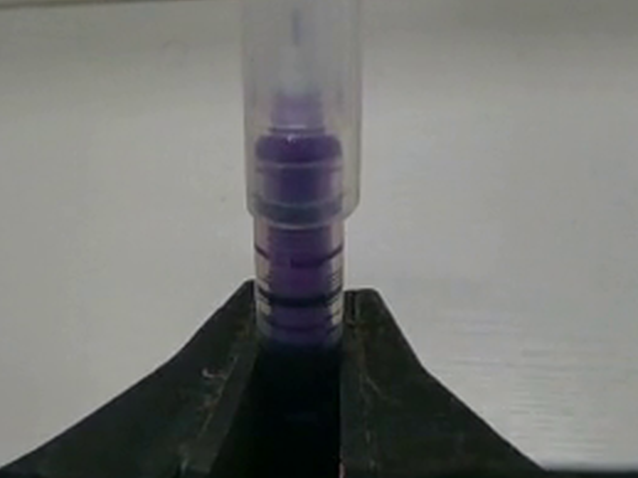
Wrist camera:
the spot at pixel 562,296 depth estimate	291 mm
farther one between the spot at pixel 6,20 and the spot at pixel 567,304	the spot at pixel 6,20
estimated depth of the spot at pixel 575,6	320 mm
the spot at pixel 575,65 distance to camera	314 mm
the spot at pixel 38,319 z-depth	324 mm
the spot at pixel 45,38 distance to camera	359 mm
